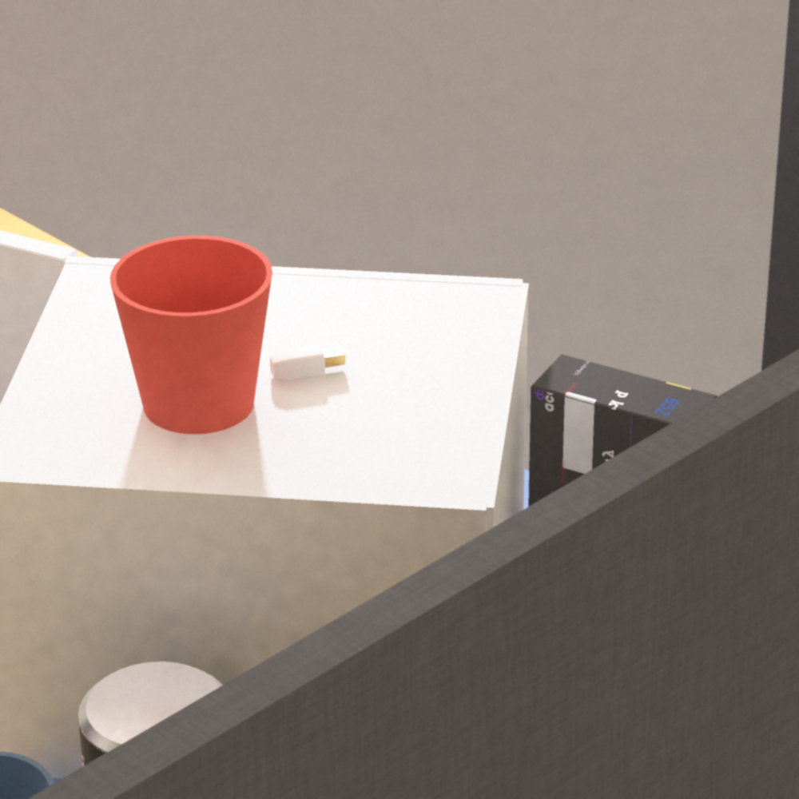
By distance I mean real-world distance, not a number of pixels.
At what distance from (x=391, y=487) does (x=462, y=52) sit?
3047 mm

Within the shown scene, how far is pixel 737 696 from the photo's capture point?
45.24 inches

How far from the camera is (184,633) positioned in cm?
132.7

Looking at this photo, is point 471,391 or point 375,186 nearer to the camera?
point 471,391

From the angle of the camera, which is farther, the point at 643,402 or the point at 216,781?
the point at 643,402

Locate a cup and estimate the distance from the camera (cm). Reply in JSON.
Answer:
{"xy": [194, 349], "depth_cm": 128.9}

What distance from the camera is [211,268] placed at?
134.6 centimetres

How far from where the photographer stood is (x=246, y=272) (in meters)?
1.336

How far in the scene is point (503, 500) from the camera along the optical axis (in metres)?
1.342

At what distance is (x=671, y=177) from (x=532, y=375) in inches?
23.63

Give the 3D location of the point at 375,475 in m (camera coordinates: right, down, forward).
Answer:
(-0.012, 0.038, 1.292)

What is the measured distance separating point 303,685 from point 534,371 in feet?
8.248

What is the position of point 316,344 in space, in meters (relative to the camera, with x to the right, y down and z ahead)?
(-0.044, -0.029, 1.399)

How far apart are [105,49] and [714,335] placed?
1294 millimetres

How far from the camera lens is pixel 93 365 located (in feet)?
4.538

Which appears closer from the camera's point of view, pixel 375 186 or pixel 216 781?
pixel 216 781

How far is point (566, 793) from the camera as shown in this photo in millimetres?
1078

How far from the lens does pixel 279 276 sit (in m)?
1.462
